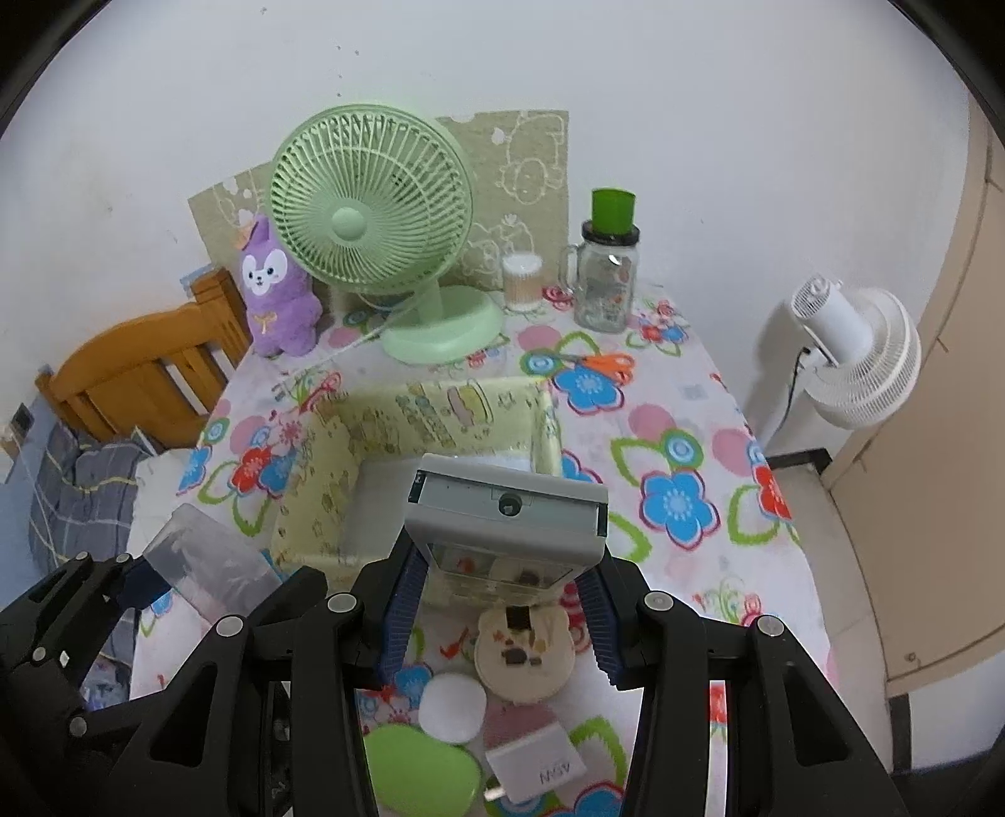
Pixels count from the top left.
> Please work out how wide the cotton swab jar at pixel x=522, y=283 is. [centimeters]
About 5.4cm.
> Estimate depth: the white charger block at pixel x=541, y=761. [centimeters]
It's 18.2cm away.
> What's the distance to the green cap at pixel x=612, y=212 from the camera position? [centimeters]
It's 37.3cm away.
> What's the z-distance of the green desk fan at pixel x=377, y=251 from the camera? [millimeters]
Roughly 320mm.
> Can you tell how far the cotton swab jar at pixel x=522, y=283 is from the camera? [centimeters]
Roughly 49.9cm.
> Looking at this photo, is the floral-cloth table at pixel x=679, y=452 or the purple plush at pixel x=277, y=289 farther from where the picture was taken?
The purple plush is more distant.
